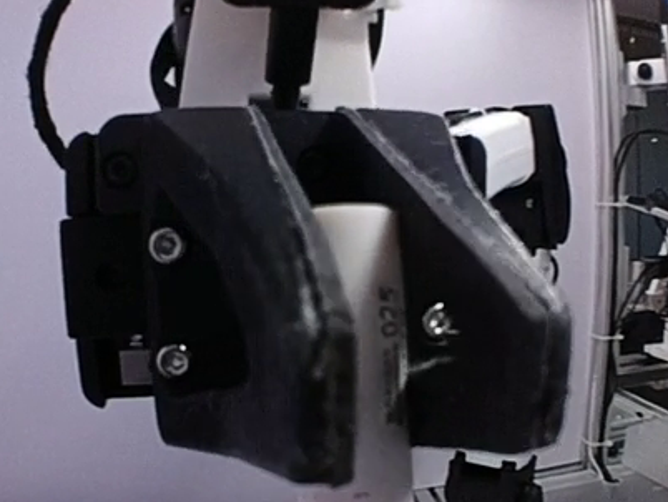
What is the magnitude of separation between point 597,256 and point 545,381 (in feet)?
2.45

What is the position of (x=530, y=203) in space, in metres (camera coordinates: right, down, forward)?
(0.162, -0.041, 0.448)

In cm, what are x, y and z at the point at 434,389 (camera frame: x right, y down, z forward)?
(1.1, 1.6, 6.2)

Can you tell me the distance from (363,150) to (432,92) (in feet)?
2.07

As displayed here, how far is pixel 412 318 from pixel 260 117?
0.05 m

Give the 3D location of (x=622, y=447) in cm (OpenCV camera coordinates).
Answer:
(42.7, 28.6, 72.7)

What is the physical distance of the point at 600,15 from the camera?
2.243ft

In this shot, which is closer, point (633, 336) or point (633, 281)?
point (633, 281)

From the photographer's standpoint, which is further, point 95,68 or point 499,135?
point 95,68

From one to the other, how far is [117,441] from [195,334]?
65.3 cm

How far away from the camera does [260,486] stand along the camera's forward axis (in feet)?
2.24

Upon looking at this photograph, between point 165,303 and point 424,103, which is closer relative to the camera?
point 165,303

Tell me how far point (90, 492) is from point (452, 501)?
1.561 feet

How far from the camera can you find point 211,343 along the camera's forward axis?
98 mm

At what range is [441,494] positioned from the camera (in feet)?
2.28

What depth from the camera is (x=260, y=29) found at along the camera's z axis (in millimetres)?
127

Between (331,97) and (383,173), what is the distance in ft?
0.22

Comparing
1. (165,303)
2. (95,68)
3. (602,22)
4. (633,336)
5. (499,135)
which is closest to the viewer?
(165,303)

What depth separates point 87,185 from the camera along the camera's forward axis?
10.8 cm

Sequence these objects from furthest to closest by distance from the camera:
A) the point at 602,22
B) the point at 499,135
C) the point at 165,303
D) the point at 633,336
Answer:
the point at 633,336, the point at 602,22, the point at 499,135, the point at 165,303

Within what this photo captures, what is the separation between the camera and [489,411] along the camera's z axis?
0.05 meters

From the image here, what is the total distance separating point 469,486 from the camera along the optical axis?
46.5cm

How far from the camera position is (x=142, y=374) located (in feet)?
0.40
